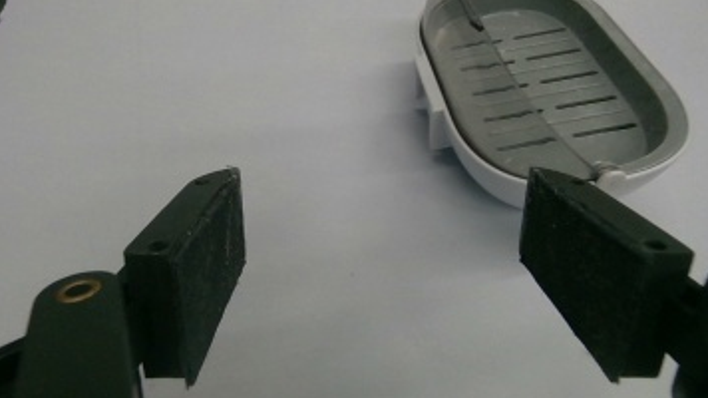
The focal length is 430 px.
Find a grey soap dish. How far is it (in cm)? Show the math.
Position in the image: (547, 96)
Edges: (425, 6), (647, 178)
Apparent size = √((647 − 425)² + (178 − 6)²) = 281 px
True size ≈ 11.4 cm
Distance = focal length × true size / apparent size = 430 × 11.4 / 281 = 17.4 cm
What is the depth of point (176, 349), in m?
0.069
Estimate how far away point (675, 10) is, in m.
0.336
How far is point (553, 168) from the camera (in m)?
0.154
